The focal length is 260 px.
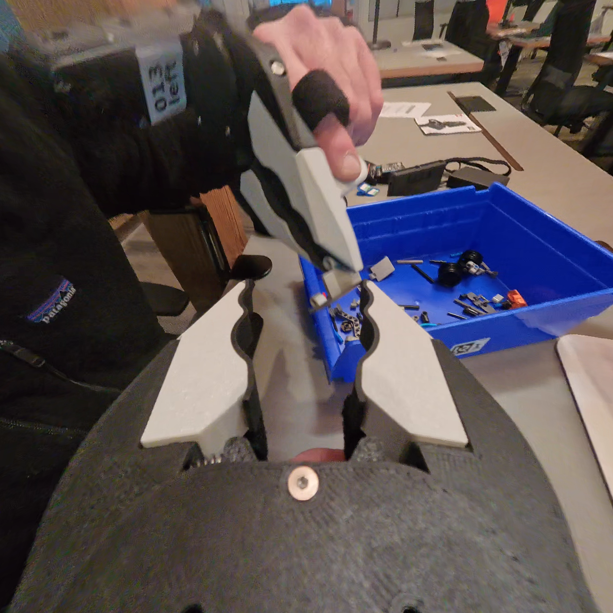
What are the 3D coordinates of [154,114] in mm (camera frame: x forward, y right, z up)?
(152, -90, 114)

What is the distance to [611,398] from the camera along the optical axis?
0.845 feet

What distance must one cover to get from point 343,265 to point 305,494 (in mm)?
109

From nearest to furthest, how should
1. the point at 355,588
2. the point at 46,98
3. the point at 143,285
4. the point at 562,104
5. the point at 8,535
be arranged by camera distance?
the point at 355,588 < the point at 8,535 < the point at 46,98 < the point at 143,285 < the point at 562,104

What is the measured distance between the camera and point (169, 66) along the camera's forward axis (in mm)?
142

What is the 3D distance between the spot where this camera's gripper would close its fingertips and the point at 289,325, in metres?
0.209

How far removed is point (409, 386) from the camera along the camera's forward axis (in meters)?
0.074

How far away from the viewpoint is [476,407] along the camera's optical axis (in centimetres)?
6.8

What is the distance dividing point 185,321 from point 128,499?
138.2 cm

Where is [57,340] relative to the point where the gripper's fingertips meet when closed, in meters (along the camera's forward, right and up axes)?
(0.070, -0.216, -0.044)

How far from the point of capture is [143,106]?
0.144 m

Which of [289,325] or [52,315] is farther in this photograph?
[289,325]

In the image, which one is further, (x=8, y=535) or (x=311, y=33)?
(x=8, y=535)

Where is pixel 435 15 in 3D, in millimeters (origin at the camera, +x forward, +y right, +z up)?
(4479, 2244, 5074)

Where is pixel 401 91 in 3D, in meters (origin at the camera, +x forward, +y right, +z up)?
(1.278, 0.470, 1.069)

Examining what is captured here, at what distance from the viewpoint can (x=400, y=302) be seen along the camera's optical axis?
36.3 centimetres

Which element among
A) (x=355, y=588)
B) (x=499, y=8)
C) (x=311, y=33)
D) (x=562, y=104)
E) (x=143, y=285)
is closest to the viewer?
(x=355, y=588)

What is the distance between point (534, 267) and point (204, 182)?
0.440 m

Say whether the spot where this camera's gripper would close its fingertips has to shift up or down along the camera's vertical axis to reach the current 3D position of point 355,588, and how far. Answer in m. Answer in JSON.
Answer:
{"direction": "down", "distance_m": 0.057}

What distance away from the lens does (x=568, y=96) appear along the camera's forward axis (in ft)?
5.997

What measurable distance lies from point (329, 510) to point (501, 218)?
0.439 metres

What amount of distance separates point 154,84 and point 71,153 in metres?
0.194

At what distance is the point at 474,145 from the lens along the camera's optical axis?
751 millimetres

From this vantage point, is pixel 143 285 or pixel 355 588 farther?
pixel 143 285

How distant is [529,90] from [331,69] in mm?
3125

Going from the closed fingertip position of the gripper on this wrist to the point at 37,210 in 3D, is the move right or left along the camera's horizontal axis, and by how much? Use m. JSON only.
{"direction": "left", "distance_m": 0.224}

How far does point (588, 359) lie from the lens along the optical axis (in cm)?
28.5
